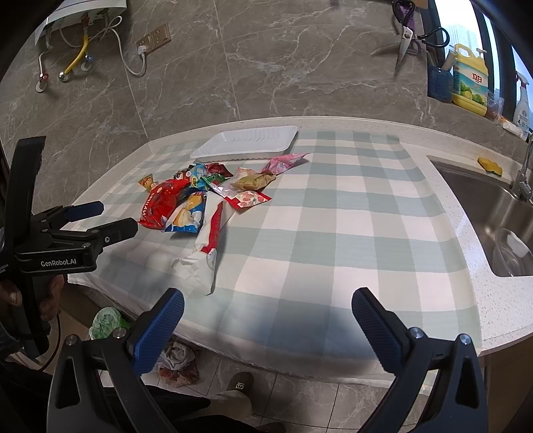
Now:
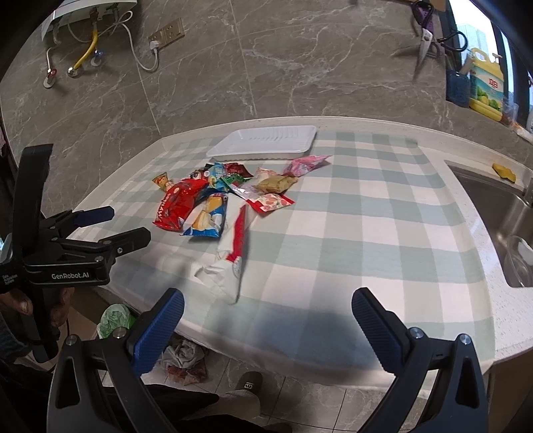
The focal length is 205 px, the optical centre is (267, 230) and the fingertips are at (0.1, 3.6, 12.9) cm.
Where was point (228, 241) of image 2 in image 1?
[204, 235]
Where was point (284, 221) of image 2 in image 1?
[261, 217]
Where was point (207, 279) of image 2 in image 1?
[182, 270]
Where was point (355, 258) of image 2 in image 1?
[329, 249]
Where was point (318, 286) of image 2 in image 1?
[291, 276]
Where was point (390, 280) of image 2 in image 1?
[364, 270]
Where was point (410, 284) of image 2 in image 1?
[385, 274]
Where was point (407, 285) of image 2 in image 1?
[381, 274]
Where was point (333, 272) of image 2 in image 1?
[306, 263]
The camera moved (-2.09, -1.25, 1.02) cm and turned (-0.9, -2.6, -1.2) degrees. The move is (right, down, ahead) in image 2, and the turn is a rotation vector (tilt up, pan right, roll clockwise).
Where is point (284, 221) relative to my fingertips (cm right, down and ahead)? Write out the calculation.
Match in image 1: (261, 217)
Lens distortion: too large to triangulate
Depth by eye ≈ 30.1 cm
Right of the camera ≈ 2.6 cm
Down from the camera ≈ -1.2 cm
Offset = (right, down, depth) − fingertips = (2.6, -1.2, 30.1) − (0.1, 3.6, 12.9) = (2.5, -4.8, 17.2) cm
Between the fingers? no
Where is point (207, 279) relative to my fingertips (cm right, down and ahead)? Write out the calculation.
Match in image 1: (182, 270)
Lens distortion: too large to triangulate
Depth by eye ≈ 20.2 cm
Right of the camera ≈ -6.3 cm
Down from the camera ≈ 5.1 cm
Offset = (right, down, depth) − fingertips = (-6.3, 5.1, 20.2) − (0.1, 3.6, 12.9) = (-6.4, 1.5, 7.3) cm
Between the fingers? no
